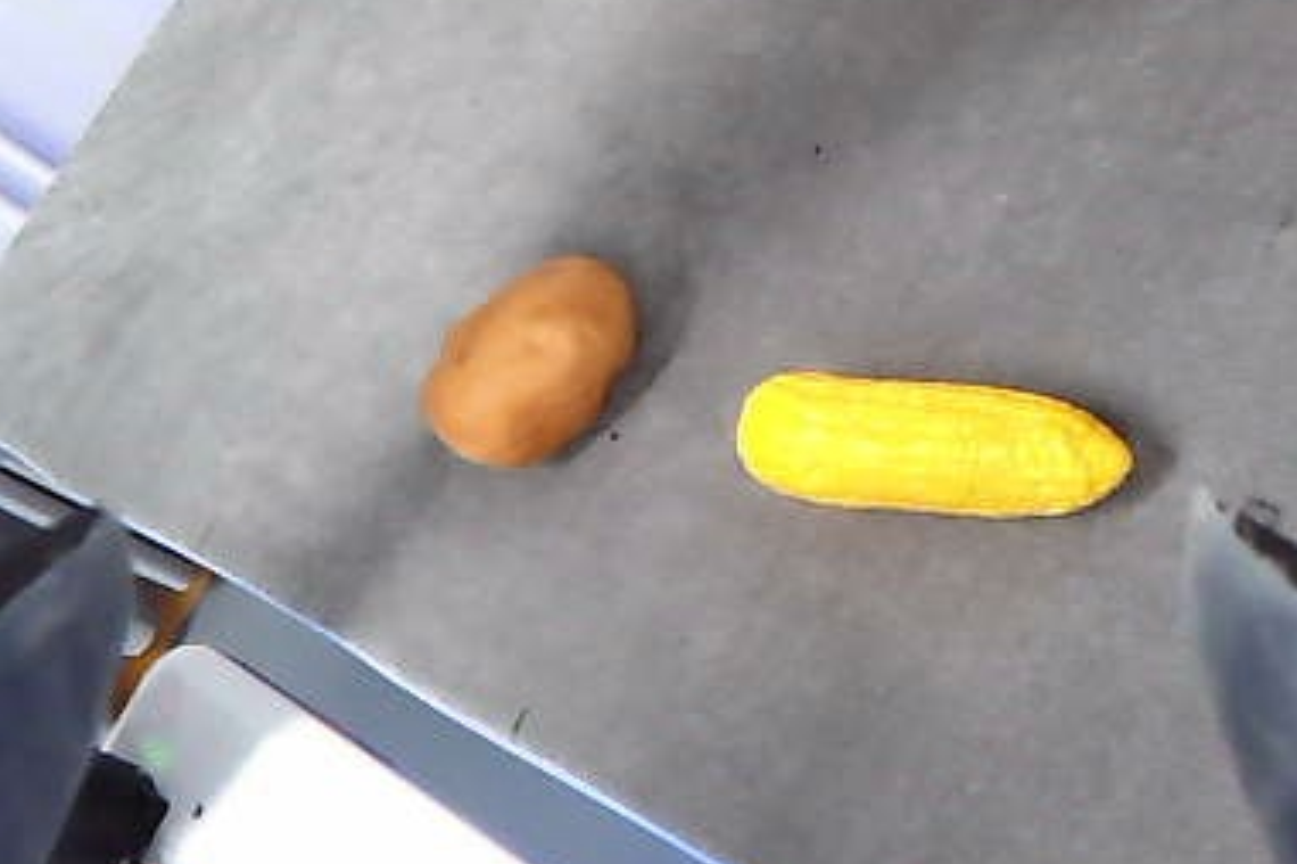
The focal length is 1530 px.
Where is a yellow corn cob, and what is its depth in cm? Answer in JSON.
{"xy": [837, 438], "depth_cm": 49.0}
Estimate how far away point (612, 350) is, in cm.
58.5
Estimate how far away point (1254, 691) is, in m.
0.10
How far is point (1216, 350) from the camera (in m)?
0.48
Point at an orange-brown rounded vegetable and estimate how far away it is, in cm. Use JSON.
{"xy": [520, 384], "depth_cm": 57.3}
